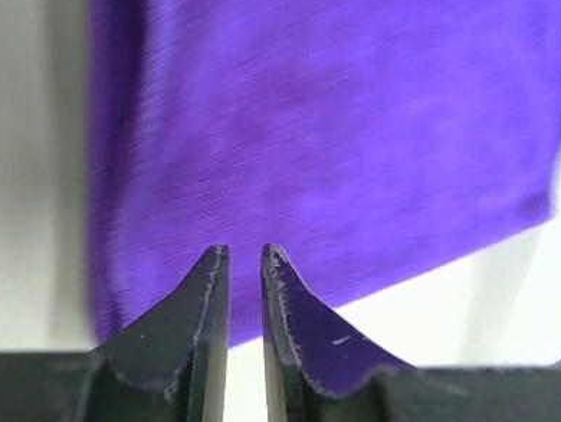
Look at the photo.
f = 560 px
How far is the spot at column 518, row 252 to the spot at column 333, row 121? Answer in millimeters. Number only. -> 269
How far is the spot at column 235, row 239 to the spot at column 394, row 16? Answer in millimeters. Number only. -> 93
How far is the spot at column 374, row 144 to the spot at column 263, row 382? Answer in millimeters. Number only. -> 118
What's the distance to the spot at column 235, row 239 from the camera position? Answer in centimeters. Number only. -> 18
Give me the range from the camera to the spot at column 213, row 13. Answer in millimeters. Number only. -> 138
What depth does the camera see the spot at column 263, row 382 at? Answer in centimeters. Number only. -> 26
